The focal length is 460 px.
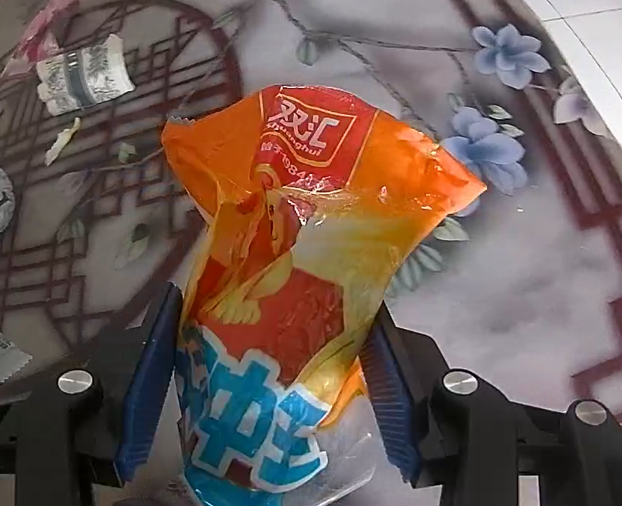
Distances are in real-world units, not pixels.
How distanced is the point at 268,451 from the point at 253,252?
0.05 metres

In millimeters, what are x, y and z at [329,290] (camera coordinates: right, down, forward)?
(4, 8, 99)

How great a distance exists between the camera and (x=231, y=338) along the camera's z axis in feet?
0.31

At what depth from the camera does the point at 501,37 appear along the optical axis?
0.29m

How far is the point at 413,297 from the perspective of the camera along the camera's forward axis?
233 mm

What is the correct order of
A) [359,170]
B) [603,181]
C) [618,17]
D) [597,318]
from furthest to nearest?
1. [618,17]
2. [603,181]
3. [597,318]
4. [359,170]

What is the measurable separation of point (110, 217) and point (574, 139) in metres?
0.31

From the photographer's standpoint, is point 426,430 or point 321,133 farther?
point 321,133

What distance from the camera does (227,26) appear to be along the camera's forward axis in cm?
35.2

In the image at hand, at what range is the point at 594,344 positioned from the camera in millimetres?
200

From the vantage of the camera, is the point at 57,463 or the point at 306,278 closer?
the point at 57,463

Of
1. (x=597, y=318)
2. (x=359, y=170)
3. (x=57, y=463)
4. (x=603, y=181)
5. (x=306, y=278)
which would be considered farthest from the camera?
(x=603, y=181)

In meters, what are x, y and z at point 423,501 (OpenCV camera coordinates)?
(0.055, 0.119, 0.191)

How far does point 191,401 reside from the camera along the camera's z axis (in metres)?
0.10

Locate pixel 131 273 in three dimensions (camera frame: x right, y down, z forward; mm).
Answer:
(-111, 15, 273)

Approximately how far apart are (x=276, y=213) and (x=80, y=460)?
70 mm

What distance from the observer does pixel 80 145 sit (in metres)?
0.33

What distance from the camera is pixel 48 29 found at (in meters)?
0.39

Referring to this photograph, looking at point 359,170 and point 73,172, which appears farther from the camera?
point 73,172

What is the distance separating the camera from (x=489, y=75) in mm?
277

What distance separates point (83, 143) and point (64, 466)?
1.096 ft

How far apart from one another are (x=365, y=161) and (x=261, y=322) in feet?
0.19

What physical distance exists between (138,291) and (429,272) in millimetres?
170
